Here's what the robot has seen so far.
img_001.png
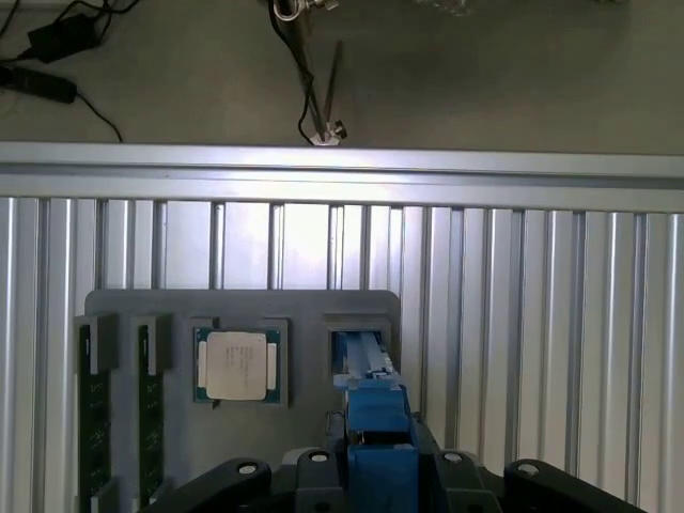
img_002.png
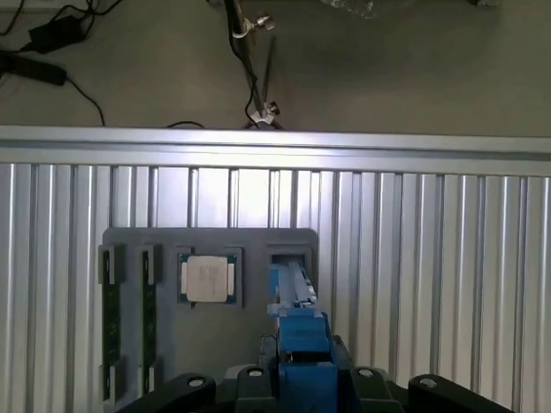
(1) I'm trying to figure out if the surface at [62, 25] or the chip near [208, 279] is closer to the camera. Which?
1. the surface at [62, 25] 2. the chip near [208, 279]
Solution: 2
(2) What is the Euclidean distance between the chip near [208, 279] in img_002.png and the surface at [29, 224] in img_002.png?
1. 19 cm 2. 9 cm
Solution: 1
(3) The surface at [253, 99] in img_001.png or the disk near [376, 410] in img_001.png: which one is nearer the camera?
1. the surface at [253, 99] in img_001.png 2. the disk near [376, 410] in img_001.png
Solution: 2
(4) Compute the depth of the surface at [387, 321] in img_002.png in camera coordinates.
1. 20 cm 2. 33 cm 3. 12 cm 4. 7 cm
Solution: 2
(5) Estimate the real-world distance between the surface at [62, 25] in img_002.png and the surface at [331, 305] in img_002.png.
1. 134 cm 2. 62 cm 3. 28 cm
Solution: 1
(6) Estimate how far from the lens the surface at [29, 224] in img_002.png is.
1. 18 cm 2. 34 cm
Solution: 2
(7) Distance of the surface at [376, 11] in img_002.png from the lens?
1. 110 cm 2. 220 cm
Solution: 1
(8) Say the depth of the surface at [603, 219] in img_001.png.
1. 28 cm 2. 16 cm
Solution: 1
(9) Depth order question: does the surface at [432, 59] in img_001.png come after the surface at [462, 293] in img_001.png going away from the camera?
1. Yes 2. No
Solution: 1
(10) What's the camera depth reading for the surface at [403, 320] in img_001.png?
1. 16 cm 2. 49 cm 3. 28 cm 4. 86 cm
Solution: 3
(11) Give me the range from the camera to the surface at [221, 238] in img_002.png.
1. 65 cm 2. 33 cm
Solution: 2
